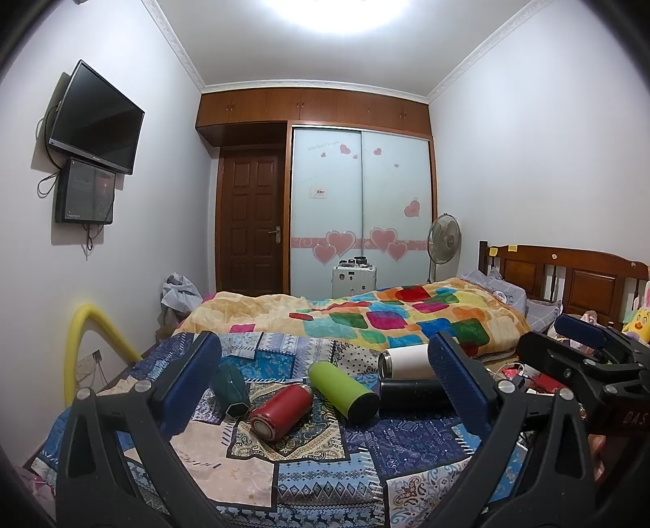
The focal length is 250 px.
Q: Find the depth of point (206,254). Answer in meters.
A: 2.83 m
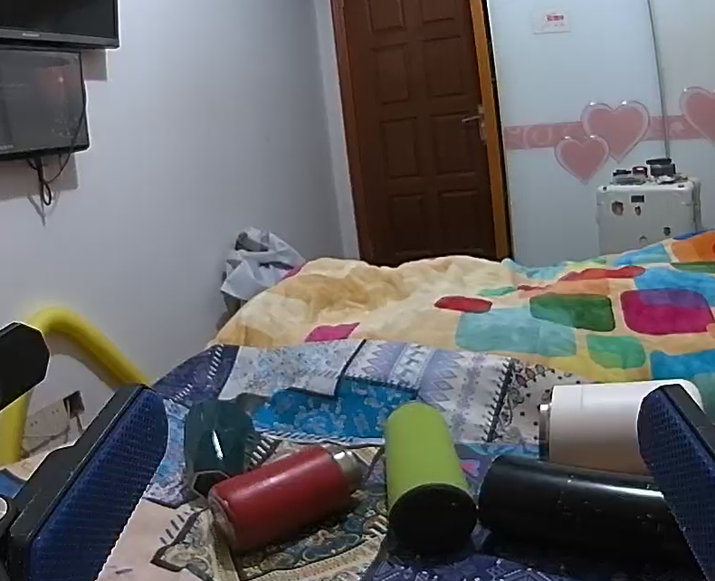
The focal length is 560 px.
Q: Find the depth of point (700,509). Answer in meters.
A: 0.08 m
